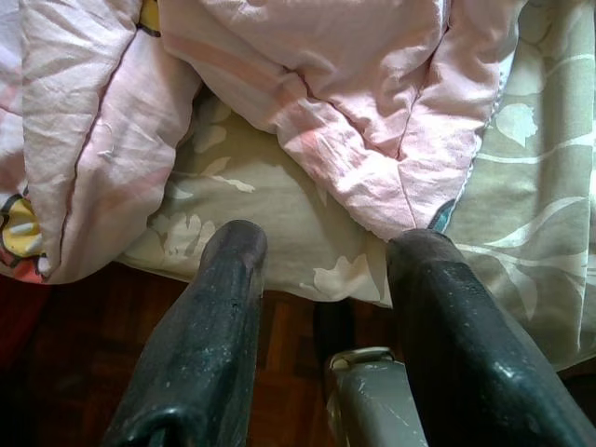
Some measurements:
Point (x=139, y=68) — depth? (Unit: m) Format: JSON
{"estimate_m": 0.22}
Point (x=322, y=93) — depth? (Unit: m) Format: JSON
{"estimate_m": 0.23}
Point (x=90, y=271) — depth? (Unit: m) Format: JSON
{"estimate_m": 0.27}
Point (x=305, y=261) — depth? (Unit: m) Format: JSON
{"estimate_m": 0.27}
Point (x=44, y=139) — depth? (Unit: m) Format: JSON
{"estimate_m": 0.21}
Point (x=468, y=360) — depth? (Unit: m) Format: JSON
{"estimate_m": 0.06}
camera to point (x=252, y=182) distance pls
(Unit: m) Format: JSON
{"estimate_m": 0.25}
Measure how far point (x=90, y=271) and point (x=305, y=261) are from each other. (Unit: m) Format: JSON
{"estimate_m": 0.15}
